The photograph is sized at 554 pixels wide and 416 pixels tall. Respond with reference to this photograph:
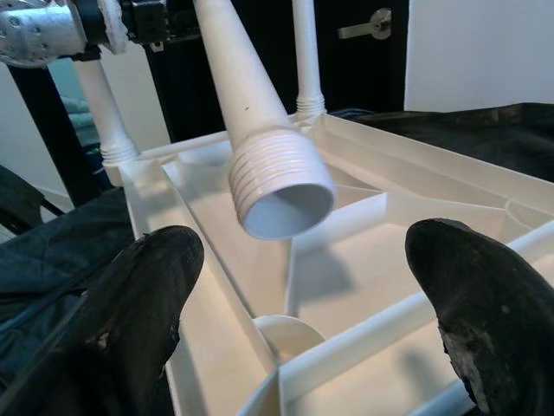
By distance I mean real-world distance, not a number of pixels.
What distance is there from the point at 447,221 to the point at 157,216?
30.8 cm

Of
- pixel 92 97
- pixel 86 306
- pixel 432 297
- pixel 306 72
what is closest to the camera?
pixel 86 306

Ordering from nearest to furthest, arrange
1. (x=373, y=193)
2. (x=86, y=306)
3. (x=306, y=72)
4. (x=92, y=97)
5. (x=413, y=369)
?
(x=86, y=306) → (x=413, y=369) → (x=373, y=193) → (x=92, y=97) → (x=306, y=72)

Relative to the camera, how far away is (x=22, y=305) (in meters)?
0.31

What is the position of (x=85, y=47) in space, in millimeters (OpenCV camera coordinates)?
(-160, -132, 289)

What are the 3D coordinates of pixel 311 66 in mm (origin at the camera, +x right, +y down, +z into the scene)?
(58, -235, 589)

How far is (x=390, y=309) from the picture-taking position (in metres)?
0.16

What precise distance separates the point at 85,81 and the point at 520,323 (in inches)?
19.12

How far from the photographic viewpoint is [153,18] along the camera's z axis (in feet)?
0.97

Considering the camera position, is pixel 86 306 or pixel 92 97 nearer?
pixel 86 306

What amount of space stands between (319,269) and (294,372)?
0.329ft

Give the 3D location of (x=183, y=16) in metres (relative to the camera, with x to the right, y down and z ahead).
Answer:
(-0.085, -0.170, 0.311)

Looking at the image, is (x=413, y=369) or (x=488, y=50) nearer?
(x=413, y=369)

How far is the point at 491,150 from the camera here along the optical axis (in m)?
0.42

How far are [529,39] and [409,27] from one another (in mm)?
187

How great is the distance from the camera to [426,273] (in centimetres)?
9.3

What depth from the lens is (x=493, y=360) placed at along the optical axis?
6.8 cm

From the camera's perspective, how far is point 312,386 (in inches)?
6.16

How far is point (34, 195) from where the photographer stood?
904 millimetres

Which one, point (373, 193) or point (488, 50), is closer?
point (373, 193)

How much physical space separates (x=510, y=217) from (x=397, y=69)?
1.538ft

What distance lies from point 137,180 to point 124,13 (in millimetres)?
191

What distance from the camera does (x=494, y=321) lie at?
6.8 cm
